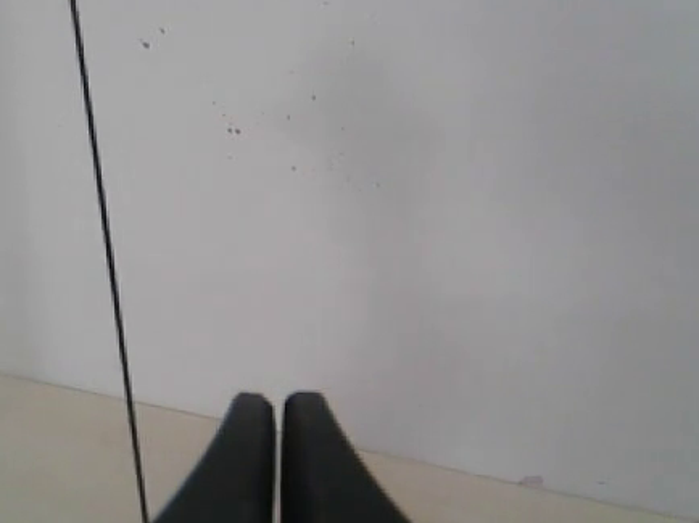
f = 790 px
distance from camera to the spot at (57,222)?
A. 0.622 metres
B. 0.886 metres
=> B.
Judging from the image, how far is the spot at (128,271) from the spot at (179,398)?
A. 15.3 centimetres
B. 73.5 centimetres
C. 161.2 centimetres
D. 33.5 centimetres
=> A.
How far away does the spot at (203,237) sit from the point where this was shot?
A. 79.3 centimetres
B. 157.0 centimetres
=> A.
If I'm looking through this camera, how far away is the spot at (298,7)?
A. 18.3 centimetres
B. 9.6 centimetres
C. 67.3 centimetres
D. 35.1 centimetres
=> C.
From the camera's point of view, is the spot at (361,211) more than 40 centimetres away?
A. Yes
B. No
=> A.
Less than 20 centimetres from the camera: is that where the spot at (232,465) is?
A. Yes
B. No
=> A.
